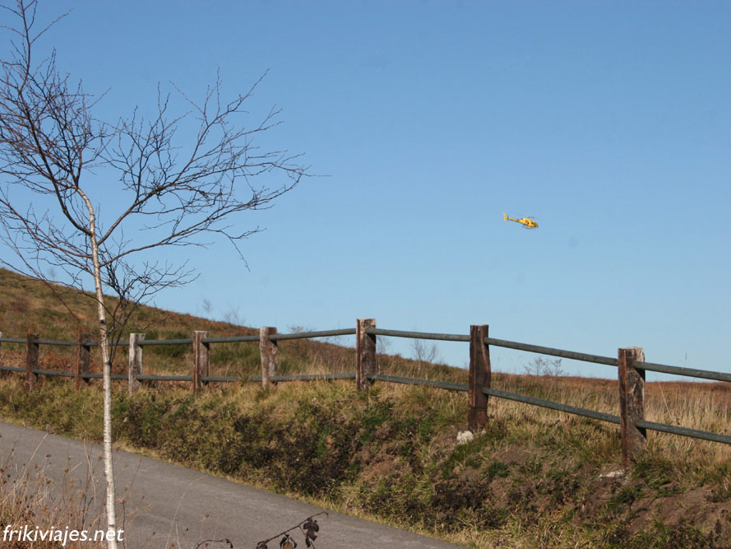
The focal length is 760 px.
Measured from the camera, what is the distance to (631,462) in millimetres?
7323

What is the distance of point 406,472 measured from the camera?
8604 millimetres

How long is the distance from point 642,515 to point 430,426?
302 cm

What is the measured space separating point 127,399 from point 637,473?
30.5 ft

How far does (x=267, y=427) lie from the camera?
410 inches

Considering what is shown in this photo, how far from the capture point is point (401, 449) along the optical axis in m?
9.00

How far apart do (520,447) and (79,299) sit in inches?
1279

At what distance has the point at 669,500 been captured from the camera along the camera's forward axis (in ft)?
21.9

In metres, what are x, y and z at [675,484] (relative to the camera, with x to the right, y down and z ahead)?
(2.76, 1.87, 6.83)

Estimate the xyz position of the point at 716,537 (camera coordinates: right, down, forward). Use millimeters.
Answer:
(2758, 2062, 6030)

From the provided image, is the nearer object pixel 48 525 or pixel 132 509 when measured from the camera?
pixel 48 525

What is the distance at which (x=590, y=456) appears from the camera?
7.66 metres

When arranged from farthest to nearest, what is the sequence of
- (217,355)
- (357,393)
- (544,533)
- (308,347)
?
(308,347)
(217,355)
(357,393)
(544,533)

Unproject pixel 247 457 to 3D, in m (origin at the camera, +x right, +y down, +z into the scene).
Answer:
(-1.56, 2.40, 9.98)

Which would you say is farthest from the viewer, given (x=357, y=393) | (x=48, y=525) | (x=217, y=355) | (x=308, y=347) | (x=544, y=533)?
(x=308, y=347)

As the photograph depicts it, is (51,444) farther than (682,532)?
Yes

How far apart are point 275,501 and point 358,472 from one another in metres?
1.08

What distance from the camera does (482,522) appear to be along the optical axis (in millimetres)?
7378

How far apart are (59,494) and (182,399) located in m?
5.66

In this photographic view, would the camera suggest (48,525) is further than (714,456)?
No

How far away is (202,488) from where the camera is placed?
29.1 ft

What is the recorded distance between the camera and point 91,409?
517 inches

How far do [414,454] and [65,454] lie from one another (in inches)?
190
